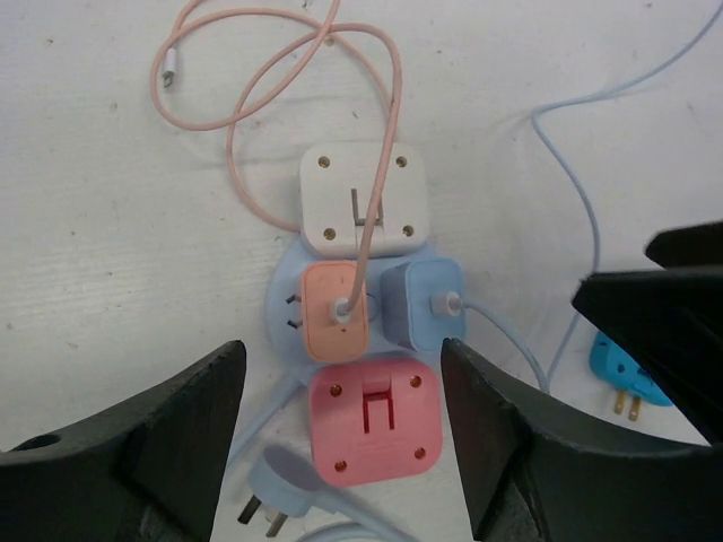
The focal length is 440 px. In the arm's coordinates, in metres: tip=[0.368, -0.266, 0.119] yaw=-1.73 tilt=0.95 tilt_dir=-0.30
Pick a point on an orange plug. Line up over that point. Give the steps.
Orange plug: at (332, 341)
Going straight down, the gripper lands at: (330, 341)
Error right in the image ≈ 0.001 m
Error up in the image ≈ 0.000 m
Image right, in the arm's axes = (cos(yaw), sin(yaw)) = (cos(-1.73), sin(-1.73)) = (-0.159, -0.987)
Image up, in the arm's axes = (-sin(yaw), cos(yaw)) = (0.987, -0.159)
Move = error right × image right + error up × image up = 0.001 × (-0.159, -0.987) + 0.000 × (0.987, -0.159) = (0.000, -0.001) m
Target = tip + move = (0.368, -0.266) + (0.000, -0.001) = (0.368, -0.267) m
Length of the move = √(0.000² + (-0.001)²) = 0.001 m
Lined up before moving (within 0.02 m)? 0.001 < 0.02, so yes
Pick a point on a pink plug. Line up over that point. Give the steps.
Pink plug: at (375, 409)
Going straight down, the gripper lands at: (330, 341)
Error right in the image ≈ 0.026 m
Error up in the image ≈ -0.033 m
Image right, in the arm's axes = (cos(yaw), sin(yaw)) = (cos(-1.73), sin(-1.73)) = (-0.159, -0.987)
Image up, in the arm's axes = (-sin(yaw), cos(yaw)) = (0.987, -0.159)
Move = error right × image right + error up × image up = 0.026 × (-0.159, -0.987) + (-0.033) × (0.987, -0.159) = (-0.037, -0.020) m
Target = tip + move = (0.368, -0.266) + (-0.037, -0.020) = (0.331, -0.286) m
Length of the move = √((-0.037)² + (-0.020)²) = 0.042 m
Lined up before moving (within 0.02 m)? 0.042 ≥ 0.02, so no
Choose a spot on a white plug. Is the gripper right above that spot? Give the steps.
White plug: at (337, 172)
Going straight down, the gripper lands at: (330, 341)
Error right in the image ≈ 0.005 m
Error up in the image ≈ 0.081 m
Image right, in the arm's axes = (cos(yaw), sin(yaw)) = (cos(-1.73), sin(-1.73)) = (-0.159, -0.987)
Image up, in the arm's axes = (-sin(yaw), cos(yaw)) = (0.987, -0.159)
Move = error right × image right + error up × image up = 0.005 × (-0.159, -0.987) + 0.081 × (0.987, -0.159) = (0.079, -0.018) m
Target = tip + move = (0.368, -0.266) + (0.079, -0.018) = (0.447, -0.284) m
Length of the move = √(0.079² + (-0.018)²) = 0.081 m
Lined up (within 0.02 m)? 0.081 ≥ 0.02, so no
